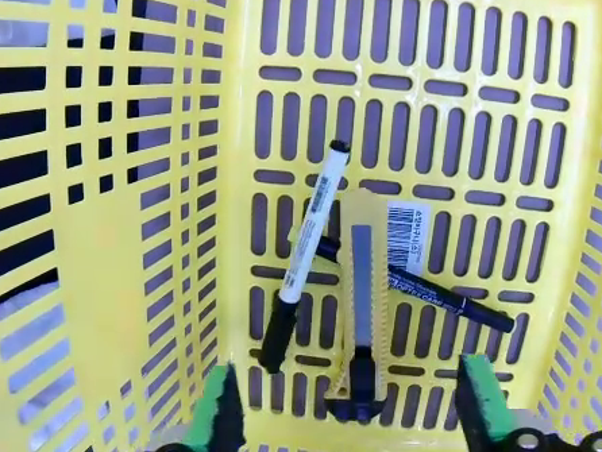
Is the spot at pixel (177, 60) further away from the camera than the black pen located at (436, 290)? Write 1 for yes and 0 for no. 0
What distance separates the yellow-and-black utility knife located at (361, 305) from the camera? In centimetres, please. 24.1
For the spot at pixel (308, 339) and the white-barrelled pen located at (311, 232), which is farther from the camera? spot at pixel (308, 339)
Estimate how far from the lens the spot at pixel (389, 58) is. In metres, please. 0.226
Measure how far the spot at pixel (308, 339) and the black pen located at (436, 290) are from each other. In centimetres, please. 7.9
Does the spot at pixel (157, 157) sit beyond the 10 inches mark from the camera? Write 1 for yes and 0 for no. 0
